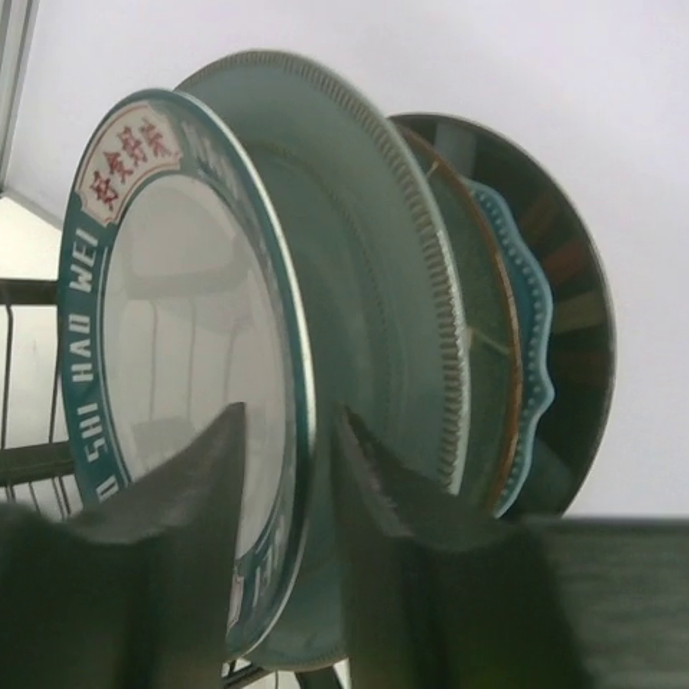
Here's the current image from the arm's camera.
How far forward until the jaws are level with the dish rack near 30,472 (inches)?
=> 4.8 in
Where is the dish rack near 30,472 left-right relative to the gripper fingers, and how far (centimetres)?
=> left 20.1 cm
